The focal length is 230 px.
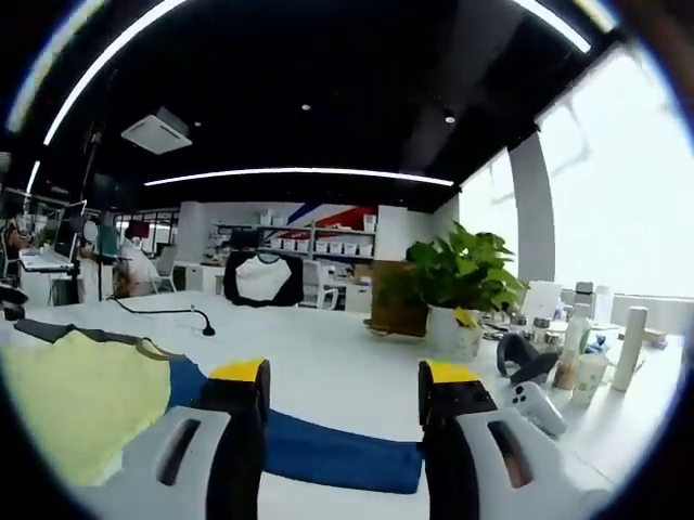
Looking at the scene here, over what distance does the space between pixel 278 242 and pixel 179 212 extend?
347.9cm

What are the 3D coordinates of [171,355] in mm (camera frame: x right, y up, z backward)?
(-350, -197, -333)

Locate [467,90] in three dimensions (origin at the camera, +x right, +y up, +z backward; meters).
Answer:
(1.236, 1.698, -1.579)

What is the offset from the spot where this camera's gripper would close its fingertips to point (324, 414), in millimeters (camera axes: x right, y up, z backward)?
(-41, -173, -151)

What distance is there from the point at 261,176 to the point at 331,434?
5405 millimetres

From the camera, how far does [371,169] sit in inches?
156.91

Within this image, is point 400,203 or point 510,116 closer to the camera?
point 510,116

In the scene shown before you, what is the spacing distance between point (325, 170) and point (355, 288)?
2216mm

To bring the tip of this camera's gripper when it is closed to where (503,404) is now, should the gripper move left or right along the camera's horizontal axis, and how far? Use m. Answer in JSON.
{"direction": "right", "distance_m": 0.260}

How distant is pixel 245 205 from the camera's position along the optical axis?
5.534 meters

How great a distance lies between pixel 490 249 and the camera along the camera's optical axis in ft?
1.597

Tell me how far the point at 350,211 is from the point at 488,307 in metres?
5.113

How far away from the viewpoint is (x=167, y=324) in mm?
504

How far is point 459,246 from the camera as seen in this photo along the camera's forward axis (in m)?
0.558

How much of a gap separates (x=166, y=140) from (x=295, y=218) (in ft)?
11.913

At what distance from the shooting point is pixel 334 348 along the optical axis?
581 millimetres

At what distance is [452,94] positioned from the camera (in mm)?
1723

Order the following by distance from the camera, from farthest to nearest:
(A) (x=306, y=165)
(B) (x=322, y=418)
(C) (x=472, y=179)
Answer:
(A) (x=306, y=165) > (C) (x=472, y=179) > (B) (x=322, y=418)

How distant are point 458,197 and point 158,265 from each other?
499.9 cm

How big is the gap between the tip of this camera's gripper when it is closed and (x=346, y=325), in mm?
735

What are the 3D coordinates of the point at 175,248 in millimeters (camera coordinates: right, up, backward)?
(-2119, 129, -2283)

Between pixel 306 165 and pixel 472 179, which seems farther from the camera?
pixel 306 165

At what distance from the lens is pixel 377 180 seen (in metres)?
4.718

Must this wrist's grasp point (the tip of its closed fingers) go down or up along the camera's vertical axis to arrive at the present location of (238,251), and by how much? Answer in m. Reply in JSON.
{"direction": "up", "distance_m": 0.097}

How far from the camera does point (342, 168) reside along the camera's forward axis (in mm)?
3949

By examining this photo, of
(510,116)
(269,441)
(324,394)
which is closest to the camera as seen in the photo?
(269,441)

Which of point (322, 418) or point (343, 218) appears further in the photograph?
point (343, 218)
